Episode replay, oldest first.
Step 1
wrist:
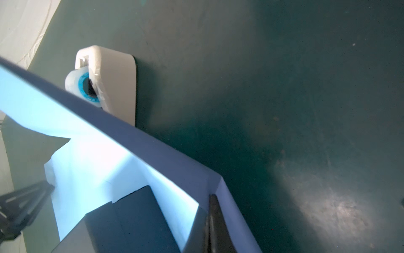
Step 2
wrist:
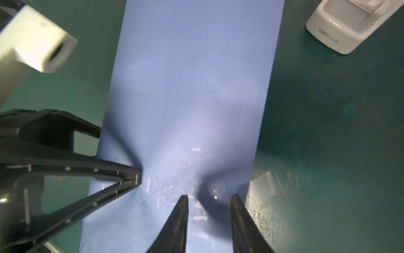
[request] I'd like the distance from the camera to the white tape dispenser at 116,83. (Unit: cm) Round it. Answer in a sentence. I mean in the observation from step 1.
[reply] Judging by eye, the white tape dispenser at 116,83 is 18 centimeters from the camera.
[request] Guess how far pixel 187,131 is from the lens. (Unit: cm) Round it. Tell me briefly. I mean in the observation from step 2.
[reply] The range from the camera to pixel 187,131 is 11 centimeters.
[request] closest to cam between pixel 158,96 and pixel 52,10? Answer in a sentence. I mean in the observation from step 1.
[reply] Measured from the camera, the closer of pixel 158,96 and pixel 52,10 is pixel 158,96.
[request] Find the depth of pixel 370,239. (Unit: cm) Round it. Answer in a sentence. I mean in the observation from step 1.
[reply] From where the picture was taken, pixel 370,239 is about 11 centimeters away.
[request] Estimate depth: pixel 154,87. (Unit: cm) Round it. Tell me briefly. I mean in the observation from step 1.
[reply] From the lens, pixel 154,87 is about 19 centimeters away.
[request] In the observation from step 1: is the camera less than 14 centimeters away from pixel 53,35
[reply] no
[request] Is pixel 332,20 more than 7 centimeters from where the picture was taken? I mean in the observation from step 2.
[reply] yes
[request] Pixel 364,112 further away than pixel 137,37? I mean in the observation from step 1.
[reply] no
